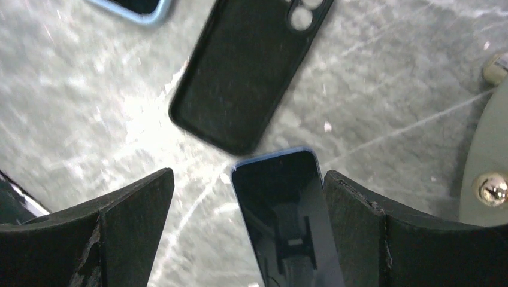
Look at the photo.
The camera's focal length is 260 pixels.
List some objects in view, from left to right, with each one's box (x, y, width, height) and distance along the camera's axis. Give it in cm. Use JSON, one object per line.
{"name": "black smartphone", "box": [0, 171, 49, 54], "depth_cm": 23.6}
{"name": "black phone case", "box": [169, 0, 165, 155], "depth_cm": 20.1}
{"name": "black smartphone", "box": [231, 148, 113, 139], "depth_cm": 21.5}
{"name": "grey metal object", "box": [459, 79, 49, 148], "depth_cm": 16.8}

